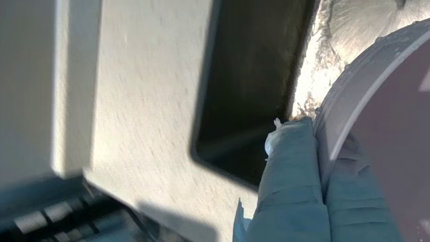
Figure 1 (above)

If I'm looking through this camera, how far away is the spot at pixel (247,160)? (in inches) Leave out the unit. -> 17.8
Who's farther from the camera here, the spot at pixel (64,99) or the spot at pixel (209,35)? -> spot at pixel (64,99)
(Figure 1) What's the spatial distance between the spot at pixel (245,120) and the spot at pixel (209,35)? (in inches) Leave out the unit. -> 5.8
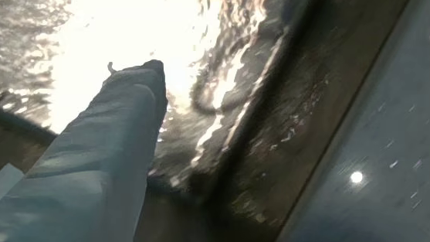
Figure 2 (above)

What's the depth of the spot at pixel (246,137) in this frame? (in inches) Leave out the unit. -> 19.0
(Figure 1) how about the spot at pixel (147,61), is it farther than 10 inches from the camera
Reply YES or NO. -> YES
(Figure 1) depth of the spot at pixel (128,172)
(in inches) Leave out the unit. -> 19.4
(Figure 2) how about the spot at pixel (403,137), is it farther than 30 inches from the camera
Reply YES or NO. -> NO
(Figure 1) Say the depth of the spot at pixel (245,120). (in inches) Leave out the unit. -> 20.2
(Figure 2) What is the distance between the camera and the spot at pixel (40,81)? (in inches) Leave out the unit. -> 19.2
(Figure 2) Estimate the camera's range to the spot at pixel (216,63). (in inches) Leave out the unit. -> 18.9
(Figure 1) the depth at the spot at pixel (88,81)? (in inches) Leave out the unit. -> 19.8
